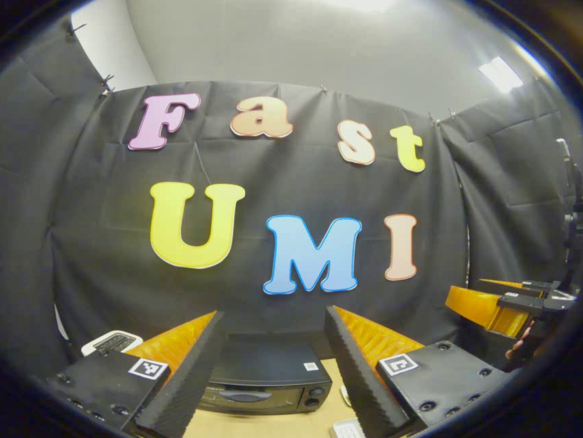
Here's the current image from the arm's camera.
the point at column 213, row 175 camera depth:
0.754m
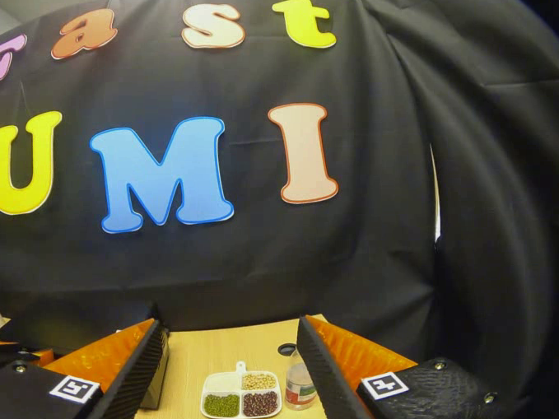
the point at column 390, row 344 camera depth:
0.713m
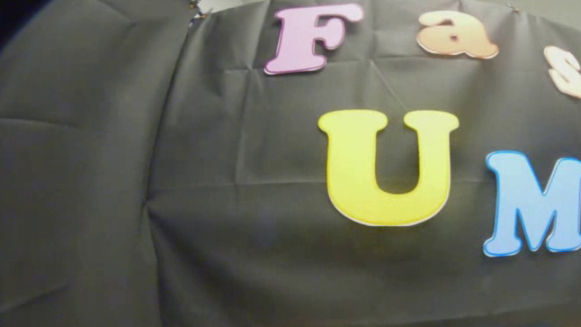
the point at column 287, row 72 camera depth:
0.821m
